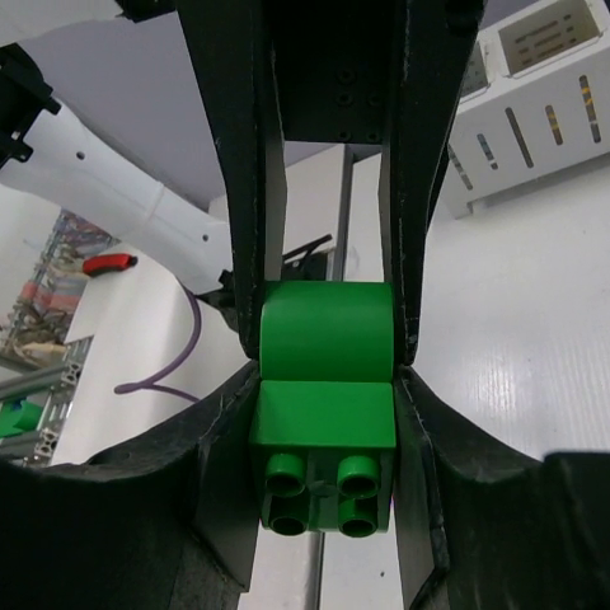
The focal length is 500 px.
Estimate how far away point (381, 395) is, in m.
0.113
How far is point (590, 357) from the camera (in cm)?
40.9
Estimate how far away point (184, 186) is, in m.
0.826
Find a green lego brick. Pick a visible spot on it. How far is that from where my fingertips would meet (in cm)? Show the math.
Where the fingertips would meet: at (329, 364), depth ~ 14.9 cm
Green lego brick: at (322, 435), depth ~ 10.5 cm
Forward = object depth - fingertip depth = 10.5 - 14.9 = -4.4 cm
Right of the fingertips ~ 0.0 cm
Down from the fingertips ~ 1.0 cm
Distance = sqrt(forward**2 + right**2 + down**2) = sqrt((-4.4)**2 + 0.0**2 + 1.0**2) = 4.5 cm
